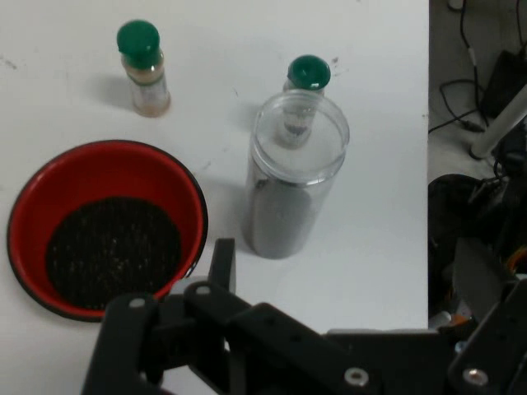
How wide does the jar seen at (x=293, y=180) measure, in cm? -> Around 5.8 cm, I'd say.
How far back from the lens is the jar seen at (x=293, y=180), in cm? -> Close to 31.2 cm.
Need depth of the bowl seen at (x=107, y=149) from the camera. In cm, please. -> That's 43.2 cm.
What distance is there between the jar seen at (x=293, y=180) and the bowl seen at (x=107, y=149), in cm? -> It's about 19.7 cm.
